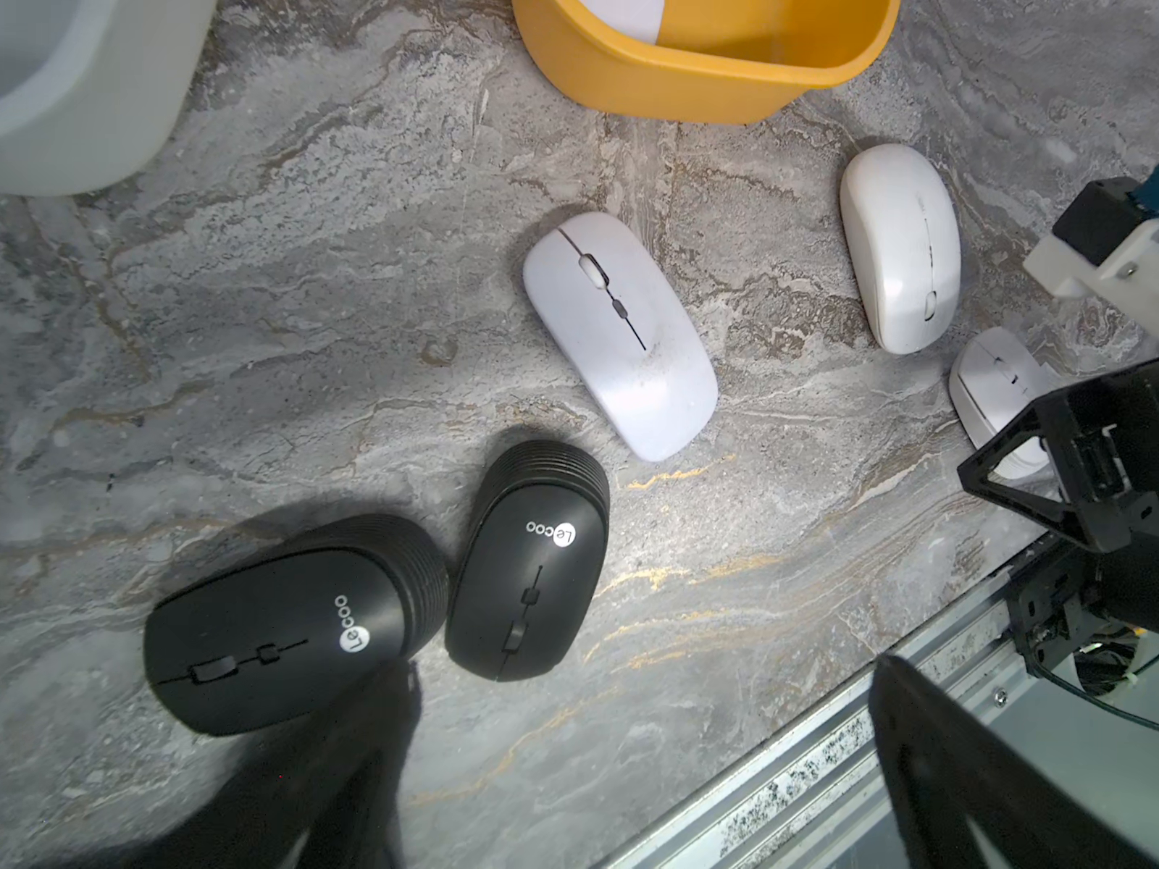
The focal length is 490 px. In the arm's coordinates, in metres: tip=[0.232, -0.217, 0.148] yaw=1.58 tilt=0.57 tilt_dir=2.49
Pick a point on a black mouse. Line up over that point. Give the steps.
Black mouse: pixel (290, 624)
Where the gripper would land: (548, 543)
Offset right in the image ~ -0.087 m
Offset up in the image ~ -0.018 m
Image right, in the arm's axes = (cos(yaw), sin(yaw)) = (cos(1.58), sin(1.58)) = (-0.009, 1.000)
Image up, in the arm's axes = (-sin(yaw), cos(yaw)) = (-1.000, -0.009)
Move = offset right * image right + offset up * image up = -0.087 * (-0.009, 1.000) + (-0.018) * (-1.000, -0.009) = (0.019, -0.087) m
Goal = tip + move = (0.232, -0.217) + (0.019, -0.087) = (0.251, -0.304) m
Distance to move = sqrt(0.019**2 + (-0.087)**2) = 0.089 m
Lined up already (within 0.02 m)? 0.089 >= 0.02, so no
